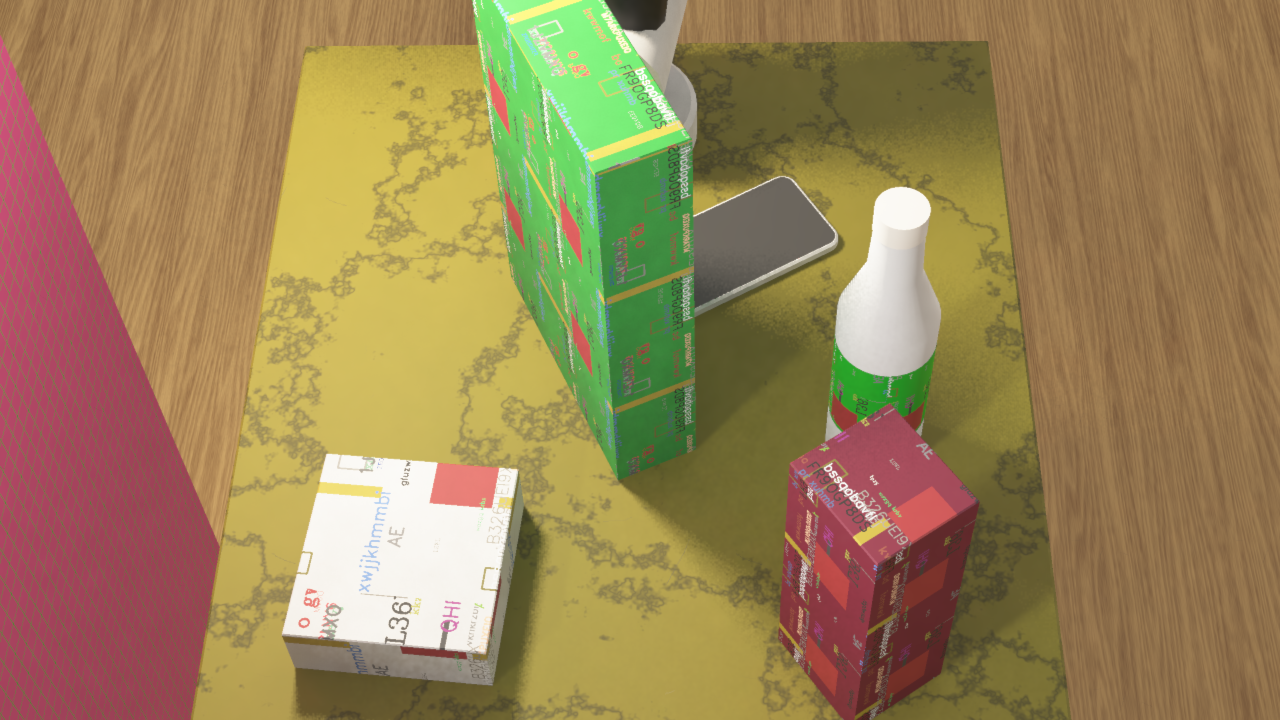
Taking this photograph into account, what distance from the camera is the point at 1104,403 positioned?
7.630 feet

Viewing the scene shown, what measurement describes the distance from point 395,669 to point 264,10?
1.85 metres

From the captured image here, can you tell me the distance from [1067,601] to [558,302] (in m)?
1.19

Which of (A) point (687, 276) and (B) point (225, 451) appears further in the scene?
(B) point (225, 451)

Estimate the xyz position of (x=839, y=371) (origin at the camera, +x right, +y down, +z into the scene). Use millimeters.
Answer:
(119, 7, 1117)

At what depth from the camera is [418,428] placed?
1.22 m

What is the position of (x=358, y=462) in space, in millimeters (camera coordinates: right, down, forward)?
(-173, 63, 1152)

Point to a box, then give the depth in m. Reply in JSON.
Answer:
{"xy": [406, 569], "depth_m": 1.108}

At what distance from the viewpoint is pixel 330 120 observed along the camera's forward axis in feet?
4.52

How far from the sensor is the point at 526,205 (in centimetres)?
114.4

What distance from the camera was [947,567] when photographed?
98.5 cm

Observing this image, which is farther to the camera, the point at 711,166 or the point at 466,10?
the point at 466,10

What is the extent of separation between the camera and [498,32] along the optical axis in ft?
3.42

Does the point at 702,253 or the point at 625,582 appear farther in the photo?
the point at 702,253

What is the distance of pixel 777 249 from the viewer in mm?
1284

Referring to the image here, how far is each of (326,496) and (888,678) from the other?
0.35m

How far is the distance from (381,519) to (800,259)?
347mm

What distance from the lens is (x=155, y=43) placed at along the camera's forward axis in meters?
2.74
